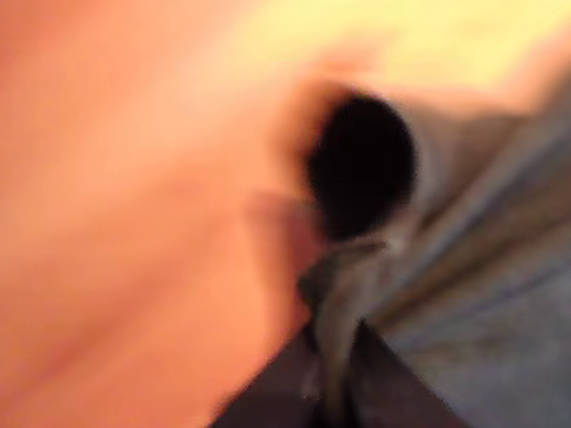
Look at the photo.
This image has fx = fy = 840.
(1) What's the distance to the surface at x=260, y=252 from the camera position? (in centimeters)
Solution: 34.5 centimeters
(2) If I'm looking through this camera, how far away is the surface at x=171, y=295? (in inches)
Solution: 13.8 inches
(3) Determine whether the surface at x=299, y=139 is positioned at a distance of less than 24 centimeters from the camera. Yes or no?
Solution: no
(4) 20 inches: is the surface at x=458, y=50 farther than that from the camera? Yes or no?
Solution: no
